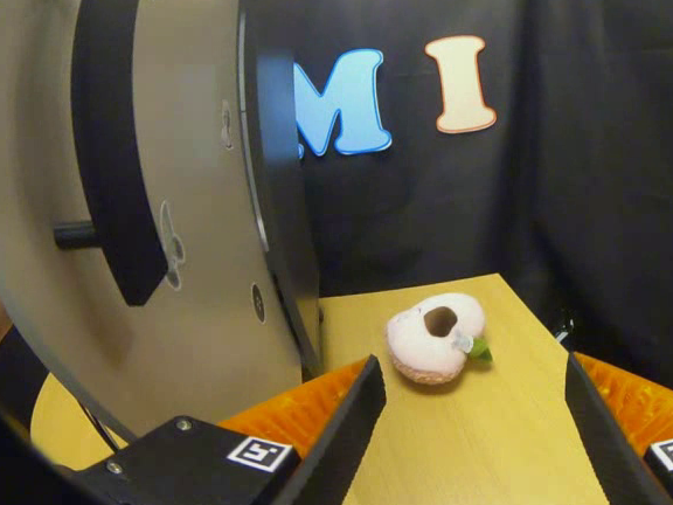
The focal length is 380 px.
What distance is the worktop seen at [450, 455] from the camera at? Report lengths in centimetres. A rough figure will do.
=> ~43 cm
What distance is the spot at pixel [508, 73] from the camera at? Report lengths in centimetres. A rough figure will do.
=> ~81 cm
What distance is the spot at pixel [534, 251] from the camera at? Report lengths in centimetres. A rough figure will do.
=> ~99 cm
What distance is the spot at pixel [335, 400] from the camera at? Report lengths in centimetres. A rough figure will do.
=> ~12 cm
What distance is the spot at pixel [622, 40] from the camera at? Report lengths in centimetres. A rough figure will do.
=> ~52 cm
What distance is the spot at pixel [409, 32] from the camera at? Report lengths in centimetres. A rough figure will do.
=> ~80 cm
